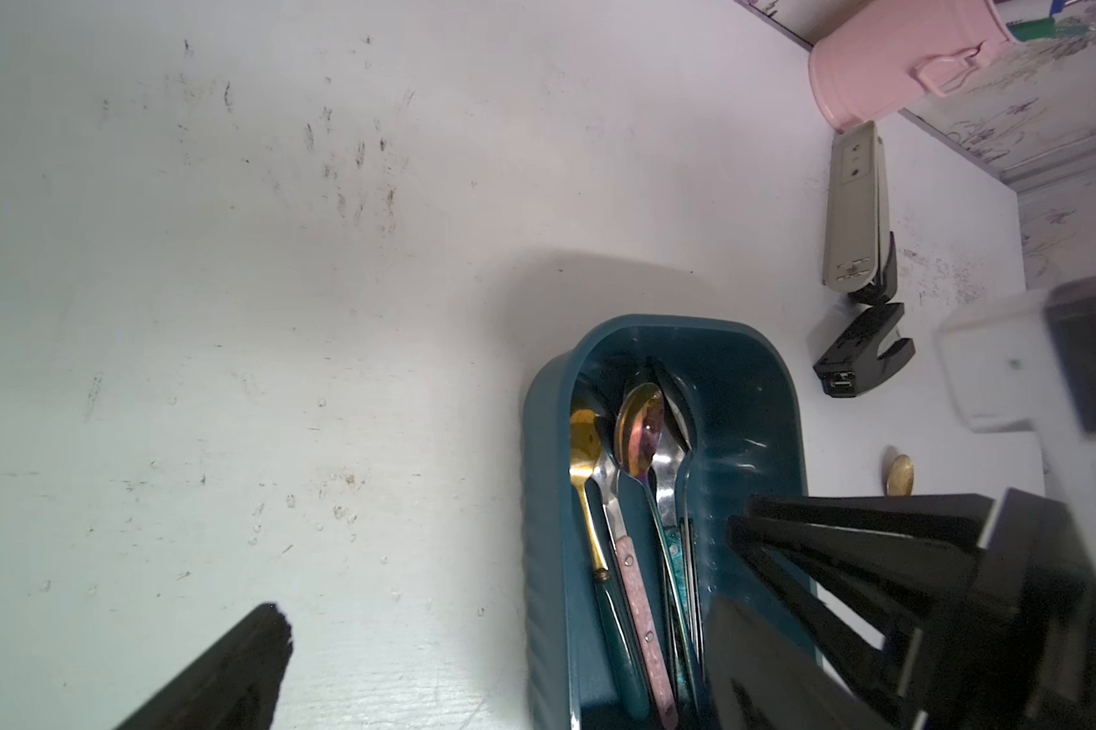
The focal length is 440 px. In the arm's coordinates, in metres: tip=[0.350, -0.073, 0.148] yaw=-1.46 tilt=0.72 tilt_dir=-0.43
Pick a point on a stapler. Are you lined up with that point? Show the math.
Stapler: at (852, 367)
Spot straight below the gripper: (390, 516)
Gap right in the picture ≈ 0.358 m
Gap up in the picture ≈ 0.086 m
Picture right, in the arm's axes = (cos(yaw), sin(yaw)) = (cos(-1.46), sin(-1.46)) = (0.111, -0.994)
Picture up, in the arm's axes = (-sin(yaw), cos(yaw)) = (0.994, 0.111)
Move = gap right × picture right + gap up × picture up = 0.358 × (0.111, -0.994) + 0.086 × (0.994, 0.111) = (0.125, -0.346) m
Target = tip + move = (0.350, -0.073) + (0.125, -0.346) = (0.475, -0.419) m
Length of the move = √(0.125² + (-0.346)²) = 0.368 m
Lined up (within 0.02 m)? 0.368 ≥ 0.02, so no
